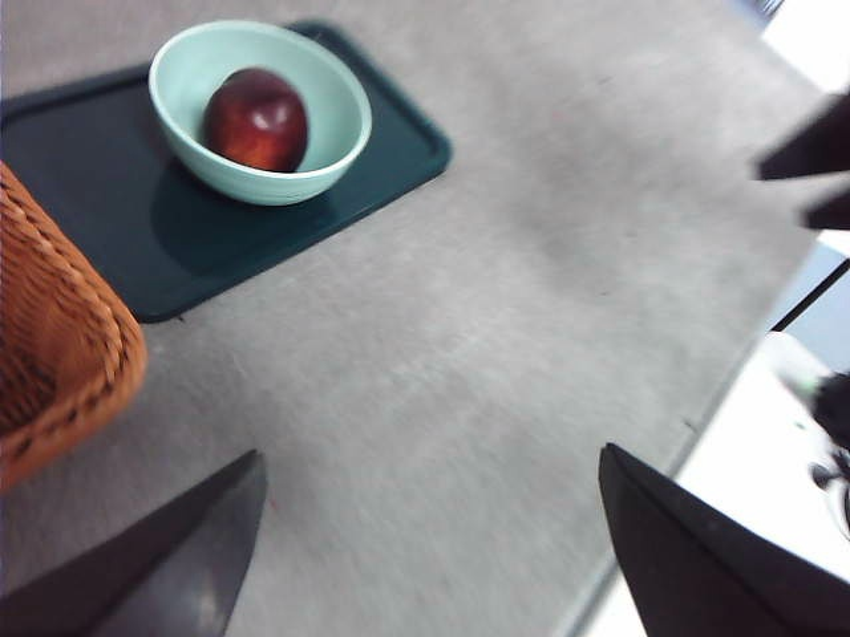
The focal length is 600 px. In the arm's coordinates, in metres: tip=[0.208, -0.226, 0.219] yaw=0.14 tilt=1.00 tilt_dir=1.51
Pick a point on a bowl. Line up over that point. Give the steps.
Bowl: at (195, 60)
Where the gripper would land: (306, 621)
Offset right in the picture ≈ -0.111 m
Offset up in the picture ≈ 0.290 m
Picture right, in the arm's axes = (cos(yaw), sin(yaw)) = (cos(0.14), sin(0.14)) = (0.990, 0.140)
Picture up, in the arm's axes = (-sin(yaw), cos(yaw)) = (-0.140, 0.990)
Move = offset right × picture right + offset up × picture up = -0.111 × (0.990, 0.140) + 0.290 × (-0.140, 0.990) = (-0.150, 0.272) m
Target = tip + move = (0.208, -0.226) + (-0.150, 0.272) = (0.058, 0.046) m
Length of the move = √((-0.150)² + 0.272²) = 0.311 m
Already lined up (within 0.02 m)? 0.311 ≥ 0.02, so no
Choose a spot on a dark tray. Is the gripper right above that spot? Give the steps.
Dark tray: at (169, 242)
Where the gripper would land: (306, 621)
Offset right in the picture ≈ -0.102 m
Offset up in the picture ≈ 0.185 m
Picture right, in the arm's axes = (cos(yaw), sin(yaw)) = (cos(0.14), sin(0.14)) = (0.990, 0.140)
Picture up, in the arm's axes = (-sin(yaw), cos(yaw)) = (-0.140, 0.990)
Move = offset right × picture right + offset up × picture up = -0.102 × (0.990, 0.140) + 0.185 × (-0.140, 0.990) = (-0.127, 0.169) m
Target = tip + move = (0.208, -0.226) + (-0.127, 0.169) = (0.081, -0.057) m
Length of the move = √((-0.127)² + 0.169²) = 0.211 m
Lined up (within 0.02 m)? 0.211 ≥ 0.02, so no
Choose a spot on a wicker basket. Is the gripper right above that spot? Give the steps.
Wicker basket: at (72, 344)
Where the gripper would land: (306, 621)
Offset right in the picture ≈ -0.119 m
Offset up in the picture ≈ 0.095 m
Picture right, in the arm's axes = (cos(yaw), sin(yaw)) = (cos(0.14), sin(0.14)) = (0.990, 0.140)
Picture up, in the arm's axes = (-sin(yaw), cos(yaw)) = (-0.140, 0.990)
Move = offset right × picture right + offset up × picture up = -0.119 × (0.990, 0.140) + 0.095 × (-0.140, 0.990) = (-0.131, 0.077) m
Target = tip + move = (0.208, -0.226) + (-0.131, 0.077) = (0.077, -0.149) m
Length of the move = √((-0.131)² + 0.077²) = 0.152 m
Lined up (within 0.02 m)? 0.152 ≥ 0.02, so no
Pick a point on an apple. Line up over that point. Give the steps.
Apple: at (255, 116)
Where the gripper would land: (306, 621)
Offset right in the picture ≈ -0.068 m
Offset up in the picture ≈ 0.239 m
Picture right, in the arm's axes = (cos(yaw), sin(yaw)) = (cos(0.14), sin(0.14)) = (0.990, 0.140)
Picture up, in the arm's axes = (-sin(yaw), cos(yaw)) = (-0.140, 0.990)
Move = offset right × picture right + offset up × picture up = -0.068 × (0.990, 0.140) + 0.239 × (-0.140, 0.990) = (-0.101, 0.227) m
Target = tip + move = (0.208, -0.226) + (-0.101, 0.227) = (0.107, 0.001) m
Length of the move = √((-0.101)² + 0.227²) = 0.248 m
Already lined up (within 0.02 m)? 0.248 ≥ 0.02, so no
